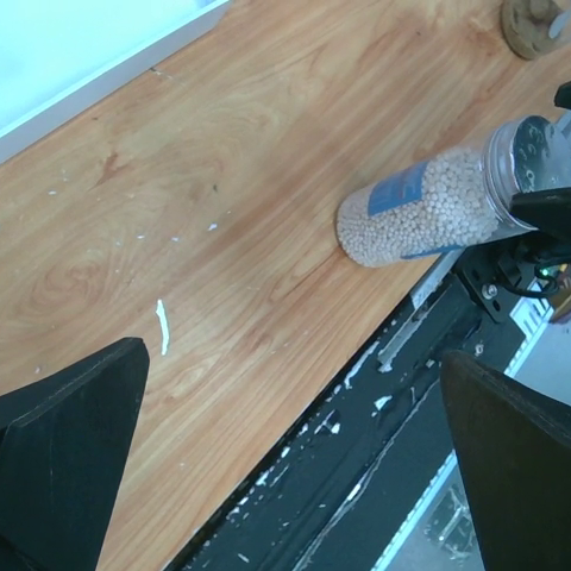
The distance separating the white tray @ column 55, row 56 from the fingertips is 0.250 m.
The lateral move that lines the hand up with the blue label @ column 397, row 190 is 0.060 m to the right.
The blue label @ column 397, row 190 appears at a camera distance of 0.308 m.
